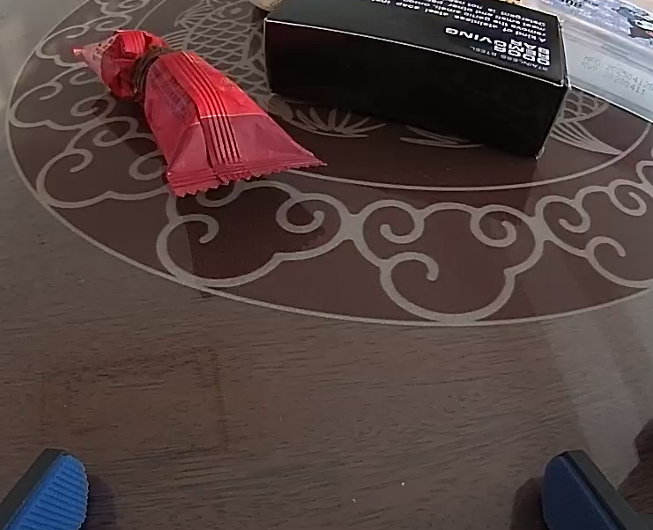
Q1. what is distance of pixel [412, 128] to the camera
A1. 18 centimetres

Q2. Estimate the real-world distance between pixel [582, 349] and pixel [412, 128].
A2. 9 centimetres

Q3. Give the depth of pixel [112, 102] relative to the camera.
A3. 19 centimetres

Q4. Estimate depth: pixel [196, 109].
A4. 14 centimetres

